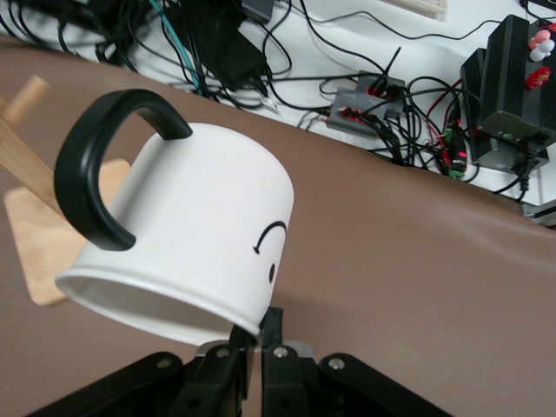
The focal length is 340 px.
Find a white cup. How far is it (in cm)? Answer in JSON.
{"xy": [176, 264], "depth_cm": 11.4}
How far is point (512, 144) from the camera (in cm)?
59.3
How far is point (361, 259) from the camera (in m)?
0.517
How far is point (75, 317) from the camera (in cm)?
41.4
